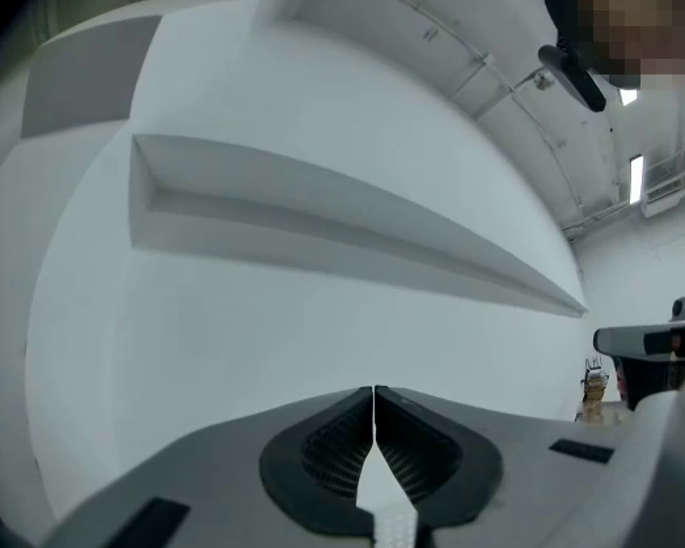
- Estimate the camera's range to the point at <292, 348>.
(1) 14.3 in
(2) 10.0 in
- 1
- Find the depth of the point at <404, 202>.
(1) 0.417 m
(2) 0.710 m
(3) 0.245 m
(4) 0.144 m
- 1
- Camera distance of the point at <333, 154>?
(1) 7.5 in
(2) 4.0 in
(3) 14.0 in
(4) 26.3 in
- 3
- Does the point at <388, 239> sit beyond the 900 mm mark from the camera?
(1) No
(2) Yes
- 1
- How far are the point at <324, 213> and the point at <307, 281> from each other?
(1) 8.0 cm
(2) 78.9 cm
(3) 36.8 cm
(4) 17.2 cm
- 4
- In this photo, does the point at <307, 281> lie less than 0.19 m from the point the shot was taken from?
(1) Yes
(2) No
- 2
